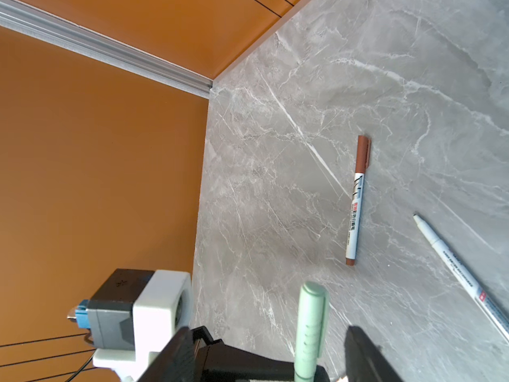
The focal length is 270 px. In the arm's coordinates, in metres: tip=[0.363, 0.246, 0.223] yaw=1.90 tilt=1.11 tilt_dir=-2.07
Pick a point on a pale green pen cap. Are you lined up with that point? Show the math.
Pale green pen cap: pixel (313, 294)
Where the gripper would land, going straight down: (479, 300)
Offset right in the picture ≈ -0.018 m
Offset up in the picture ≈ 0.012 m
Picture right, in the arm's axes = (cos(yaw), sin(yaw)) = (cos(1.90), sin(1.90)) = (-0.323, 0.946)
Picture up, in the arm's axes = (-sin(yaw), cos(yaw)) = (-0.946, -0.323)
Move = offset right * picture right + offset up * picture up = -0.018 * (-0.323, 0.946) + 0.012 * (-0.946, -0.323) = (-0.006, -0.021) m
Goal = tip + move = (0.363, 0.246) + (-0.006, -0.021) = (0.357, 0.225) m
Distance to move = sqrt((-0.006)^2 + (-0.021)^2) = 0.022 m
Lined up (within 0.02 m)? 0.022 >= 0.02, so no
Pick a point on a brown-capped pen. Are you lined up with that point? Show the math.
Brown-capped pen: pixel (364, 144)
Where the gripper would land, going straight down: (479, 300)
Offset right in the picture ≈ -0.085 m
Offset up in the picture ≈ 0.151 m
Picture right, in the arm's axes = (cos(yaw), sin(yaw)) = (cos(1.90), sin(1.90)) = (-0.323, 0.946)
Picture up, in the arm's axes = (-sin(yaw), cos(yaw)) = (-0.946, -0.323)
Move = offset right * picture right + offset up * picture up = -0.085 * (-0.323, 0.946) + 0.151 * (-0.946, -0.323) = (-0.115, -0.129) m
Goal = tip + move = (0.363, 0.246) + (-0.115, -0.129) = (0.248, 0.117) m
Distance to move = sqrt((-0.115)^2 + (-0.129)^2) = 0.173 m
Lined up (within 0.02 m)? 0.173 >= 0.02, so no
